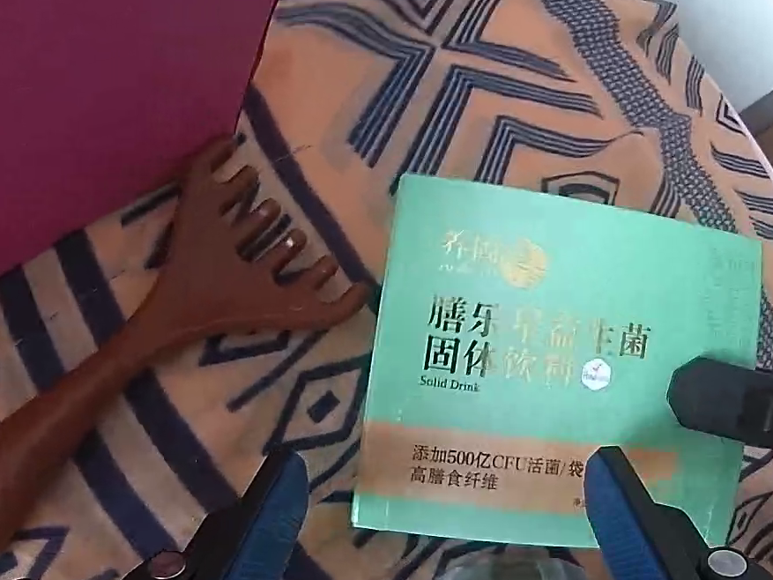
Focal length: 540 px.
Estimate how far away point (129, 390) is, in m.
0.125
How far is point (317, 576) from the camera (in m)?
0.136
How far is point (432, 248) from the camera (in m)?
0.141
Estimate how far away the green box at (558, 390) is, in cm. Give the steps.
True size ≈ 9.5 cm
Edges: (538, 544), (584, 201)
Size in pixels = √((584 - 538)² + (544 - 201)²) = 346 px
Depth = focal length · true size / size in pixels = 540 · 9.5 / 346 = 14.8 cm
